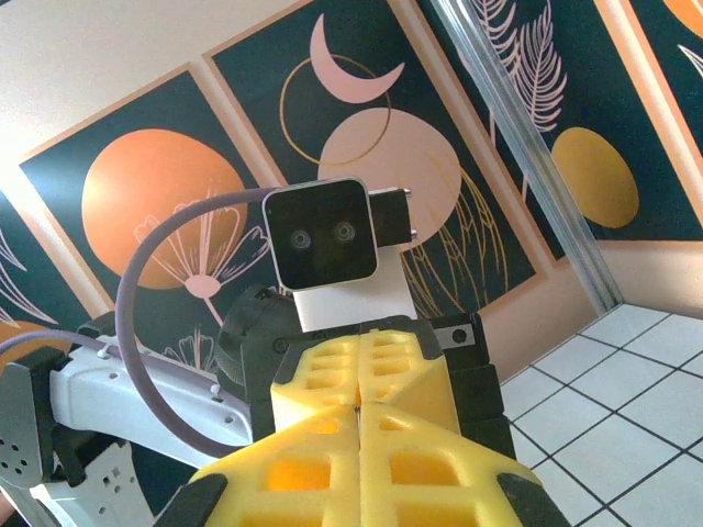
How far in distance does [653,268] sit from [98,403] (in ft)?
2.493

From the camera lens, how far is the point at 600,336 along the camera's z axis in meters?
0.706

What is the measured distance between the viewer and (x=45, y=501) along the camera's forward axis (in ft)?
1.137

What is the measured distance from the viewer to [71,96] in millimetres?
678

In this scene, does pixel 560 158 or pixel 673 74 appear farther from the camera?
pixel 560 158

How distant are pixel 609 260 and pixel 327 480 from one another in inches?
33.20

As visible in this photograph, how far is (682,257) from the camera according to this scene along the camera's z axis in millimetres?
611

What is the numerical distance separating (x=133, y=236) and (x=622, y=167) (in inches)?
29.93

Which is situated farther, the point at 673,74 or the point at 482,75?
the point at 482,75

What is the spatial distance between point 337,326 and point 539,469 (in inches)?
18.71

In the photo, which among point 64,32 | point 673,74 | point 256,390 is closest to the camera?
point 256,390

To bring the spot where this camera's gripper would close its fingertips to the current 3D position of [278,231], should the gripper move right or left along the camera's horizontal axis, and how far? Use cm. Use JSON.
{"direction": "left", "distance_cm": 3.2}

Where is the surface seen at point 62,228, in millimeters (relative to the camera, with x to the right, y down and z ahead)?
(-466, -63, 692)

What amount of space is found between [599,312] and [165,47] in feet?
2.930

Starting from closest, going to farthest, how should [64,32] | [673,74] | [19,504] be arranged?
[673,74] < [19,504] < [64,32]

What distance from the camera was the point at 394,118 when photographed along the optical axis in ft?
2.470

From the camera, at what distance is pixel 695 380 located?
517 millimetres

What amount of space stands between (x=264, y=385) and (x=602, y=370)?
2.020ft

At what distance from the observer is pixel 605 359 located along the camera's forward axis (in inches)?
25.42

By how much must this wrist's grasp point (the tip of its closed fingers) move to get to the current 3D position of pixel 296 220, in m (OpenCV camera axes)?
(-0.024, -0.054, 0.083)

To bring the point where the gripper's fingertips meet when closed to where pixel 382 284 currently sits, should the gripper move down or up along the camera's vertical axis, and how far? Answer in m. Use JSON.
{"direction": "up", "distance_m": 0.027}

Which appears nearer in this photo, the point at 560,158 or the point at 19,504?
the point at 19,504

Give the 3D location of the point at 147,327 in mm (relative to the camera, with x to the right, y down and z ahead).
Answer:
(-341, 100, 723)

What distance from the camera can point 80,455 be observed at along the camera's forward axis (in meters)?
0.350

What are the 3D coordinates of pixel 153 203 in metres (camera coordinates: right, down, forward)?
(-0.325, -0.106, 0.709)

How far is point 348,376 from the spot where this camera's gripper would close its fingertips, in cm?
2.8

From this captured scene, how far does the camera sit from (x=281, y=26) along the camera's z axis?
0.715 metres
